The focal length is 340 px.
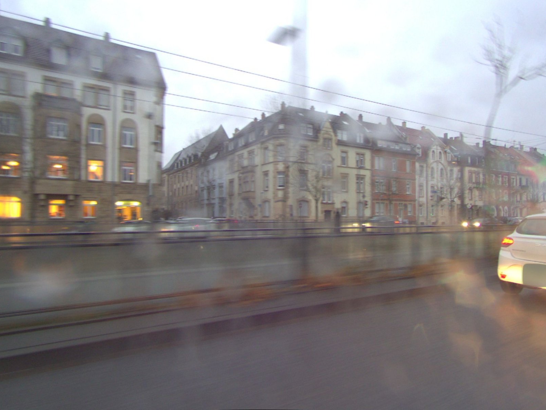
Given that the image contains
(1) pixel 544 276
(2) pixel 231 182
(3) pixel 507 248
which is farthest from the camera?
(2) pixel 231 182

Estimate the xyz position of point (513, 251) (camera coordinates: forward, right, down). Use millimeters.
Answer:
(5420, 3798, 704)

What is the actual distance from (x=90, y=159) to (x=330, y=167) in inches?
1225

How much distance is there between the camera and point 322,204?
156 feet

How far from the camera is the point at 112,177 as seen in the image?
33403mm

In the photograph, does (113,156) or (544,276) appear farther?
(113,156)

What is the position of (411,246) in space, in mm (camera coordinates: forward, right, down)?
(7240, 2949, 859)

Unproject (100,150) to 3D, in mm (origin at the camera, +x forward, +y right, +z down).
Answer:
(32925, -17146, -5165)

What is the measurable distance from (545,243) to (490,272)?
2.94 feet

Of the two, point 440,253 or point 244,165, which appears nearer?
point 440,253

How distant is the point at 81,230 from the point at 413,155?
184ft

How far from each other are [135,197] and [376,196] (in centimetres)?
3612

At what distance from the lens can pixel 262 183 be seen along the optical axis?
156 ft

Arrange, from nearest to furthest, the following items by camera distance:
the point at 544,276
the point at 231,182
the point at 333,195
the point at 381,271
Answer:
the point at 544,276 < the point at 381,271 < the point at 333,195 < the point at 231,182

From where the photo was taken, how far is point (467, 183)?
67.5 m

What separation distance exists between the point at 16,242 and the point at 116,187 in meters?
21.4

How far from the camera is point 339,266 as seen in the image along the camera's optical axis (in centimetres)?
593

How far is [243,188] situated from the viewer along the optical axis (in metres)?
49.9

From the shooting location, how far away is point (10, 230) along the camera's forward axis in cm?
1328

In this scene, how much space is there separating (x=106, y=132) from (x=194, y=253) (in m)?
33.5

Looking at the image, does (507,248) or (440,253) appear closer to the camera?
(507,248)

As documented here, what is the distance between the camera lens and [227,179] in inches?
2268

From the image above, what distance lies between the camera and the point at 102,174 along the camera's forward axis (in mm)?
32972
